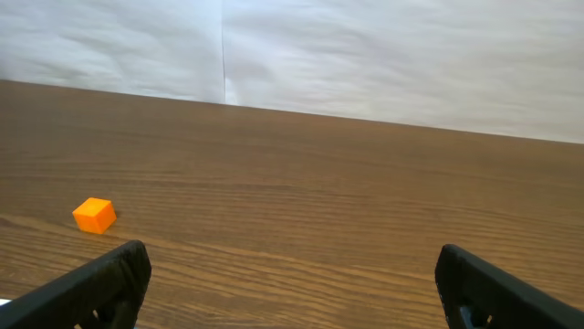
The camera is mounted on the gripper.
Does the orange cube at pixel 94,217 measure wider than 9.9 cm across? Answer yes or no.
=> No.
